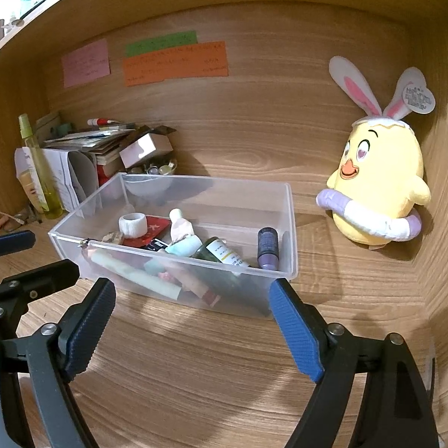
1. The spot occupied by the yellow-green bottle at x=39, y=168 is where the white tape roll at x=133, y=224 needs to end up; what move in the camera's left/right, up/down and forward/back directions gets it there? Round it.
21 cm left, 10 cm up, 6 cm forward
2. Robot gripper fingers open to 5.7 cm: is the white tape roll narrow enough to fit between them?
yep
